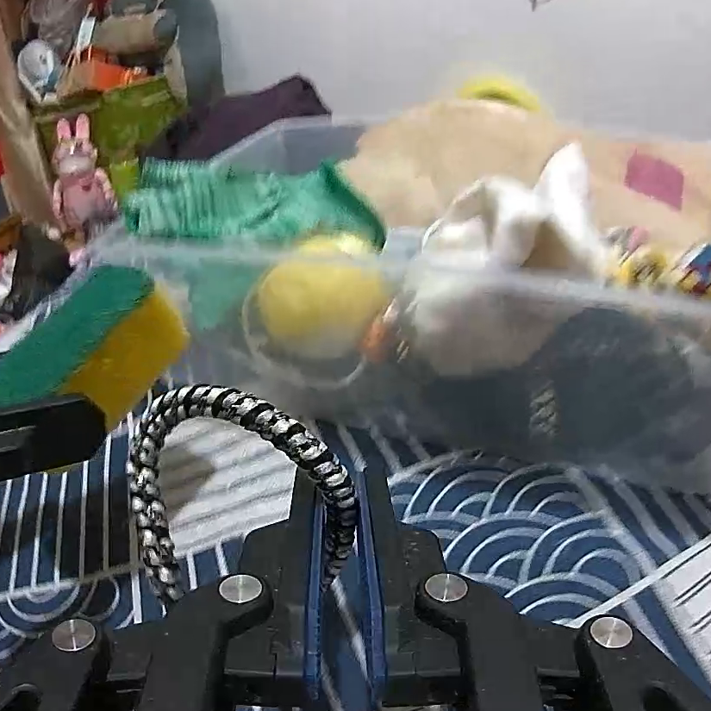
**Estimate the camera-relative 3D coordinates of the yellow ball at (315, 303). Units: meters. Axes: x forward, y right, z down.**
0.161, -0.005, -0.016

**Where in 3D space is the green-yellow sponge, relative to the camera? Use the camera axes x forward, y right, z down and give the answer in meters.**
0.137, -0.059, -0.006

